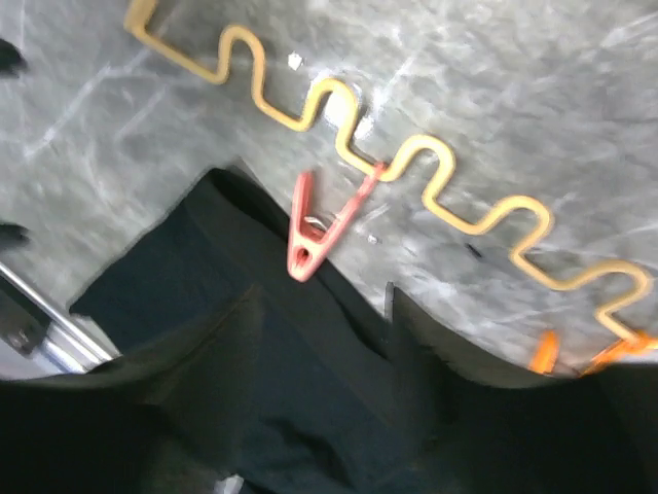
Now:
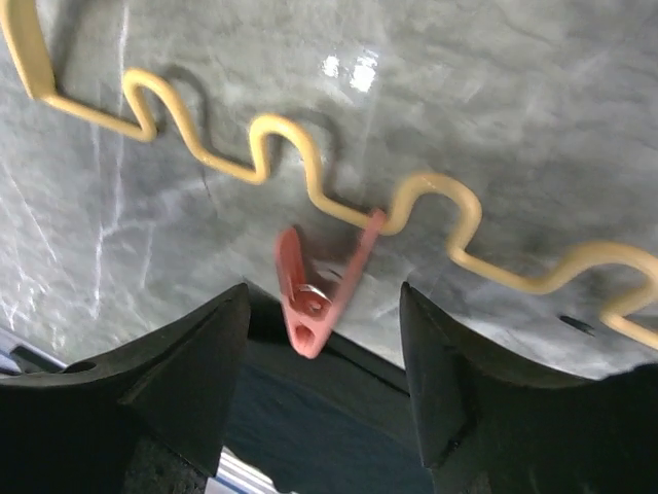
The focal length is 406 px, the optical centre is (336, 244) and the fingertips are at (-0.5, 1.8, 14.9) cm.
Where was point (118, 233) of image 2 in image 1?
[126, 78]
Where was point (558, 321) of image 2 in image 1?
[464, 248]
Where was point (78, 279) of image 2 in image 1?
[35, 111]
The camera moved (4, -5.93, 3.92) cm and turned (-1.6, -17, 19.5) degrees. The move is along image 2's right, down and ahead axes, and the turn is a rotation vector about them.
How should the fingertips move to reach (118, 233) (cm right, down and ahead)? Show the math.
Same point in image 1: (126, 78)
Lens distortion: small
Corrected for the turn = (126, 78) rotated by (1.6, 17, -19.5) degrees = (220, 137)
Parallax in x = 220 - 118 = 102 px
Pixels from centre = 220 - 336 = -116 px
Depth = (focal length * move right - pixels from centre * move ahead) / parallax = (406 * 4 - (-116) * 3.92) / 102 = (1624 - (-454.72)) / 102 = 2078.72 / 102 = 20.4 cm
Right of the camera ~ -11.1 cm
Down from the camera ~ -0.6 cm
From the fingertips = (right, down, depth) - fingertips = (-11.1, -0.6, 20.4) - (-0.5, 1.8, 14.9) = (-10.6, -2.4, 5.5) cm
Would closing now pinch that exact spot? no
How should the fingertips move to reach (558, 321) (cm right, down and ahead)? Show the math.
Same point in image 1: (464, 248)
Lens distortion: small
Corrected for the turn = (464, 248) rotated by (1.6, 17, -19.5) degrees = (603, 164)
Parallax in y = 164 - 321 = -157 px
Pixels from centre = 164 - 244 = -80 px
Depth = (focal length * move down - pixels from centre * move ahead) / parallax = (406 * (-5.93) - (-80) * 3.92) / (-157) = (-2407.58 - (-313.6)) / (-157) = -2093.98 / (-157) = 13.3 cm
Right of the camera = (x - centre x) * depth / focal length = (558 - 336) * 13.3 / 406 = 7.3 cm
Down from the camera = (y - centre y) * depth / focal length = (321 - 244) * 13.3 / 406 = 2.5 cm
From the fingertips = (right, down, depth) - fingertips = (7.3, 2.5, 13.3) - (-0.5, 1.8, 14.9) = (7.8, 0.7, -1.6) cm
Would closing now pinch that exact spot? no
